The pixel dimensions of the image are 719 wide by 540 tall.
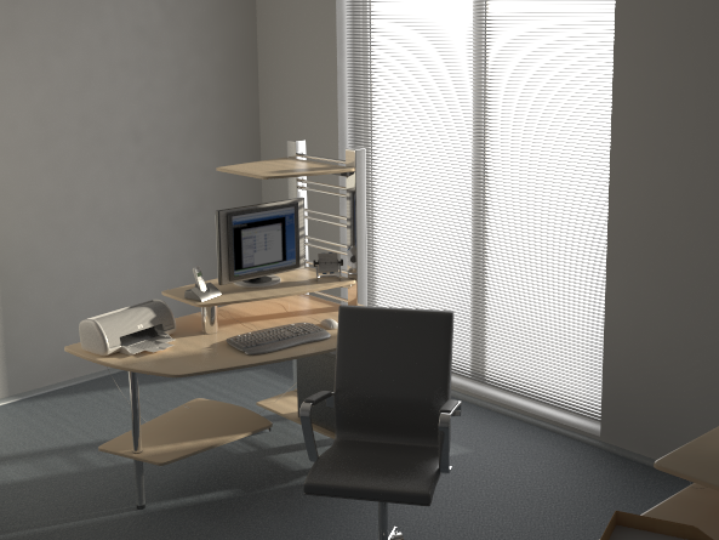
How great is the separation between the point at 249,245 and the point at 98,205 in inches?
63.6

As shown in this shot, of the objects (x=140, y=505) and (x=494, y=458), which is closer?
(x=140, y=505)

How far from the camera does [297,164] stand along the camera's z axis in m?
5.55

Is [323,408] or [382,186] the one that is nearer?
[323,408]

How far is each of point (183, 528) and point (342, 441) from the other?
90 cm

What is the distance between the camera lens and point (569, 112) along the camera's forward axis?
5.51 metres

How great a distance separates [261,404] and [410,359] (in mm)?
1691

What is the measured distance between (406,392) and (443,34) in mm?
2568

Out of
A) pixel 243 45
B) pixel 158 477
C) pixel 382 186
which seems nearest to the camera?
pixel 158 477

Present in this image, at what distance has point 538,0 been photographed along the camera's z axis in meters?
5.52

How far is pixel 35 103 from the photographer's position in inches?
243

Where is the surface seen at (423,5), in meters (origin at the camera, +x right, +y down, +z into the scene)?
(0.37, -1.51, 6.10)

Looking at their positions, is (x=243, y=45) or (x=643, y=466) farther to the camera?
(x=243, y=45)

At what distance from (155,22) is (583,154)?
282 cm

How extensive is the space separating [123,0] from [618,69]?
3.03 meters

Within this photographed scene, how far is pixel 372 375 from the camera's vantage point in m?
4.49

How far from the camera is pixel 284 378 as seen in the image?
6.73 meters

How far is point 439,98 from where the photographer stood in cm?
632

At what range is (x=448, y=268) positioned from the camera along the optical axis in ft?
21.4

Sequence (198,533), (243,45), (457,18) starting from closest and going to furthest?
(198,533), (457,18), (243,45)

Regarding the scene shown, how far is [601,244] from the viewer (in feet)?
18.6

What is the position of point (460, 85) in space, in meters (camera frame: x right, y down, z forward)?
(0.58, -1.07, 6.18)

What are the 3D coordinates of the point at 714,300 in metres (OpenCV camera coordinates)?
(1.65, 0.14, 5.05)
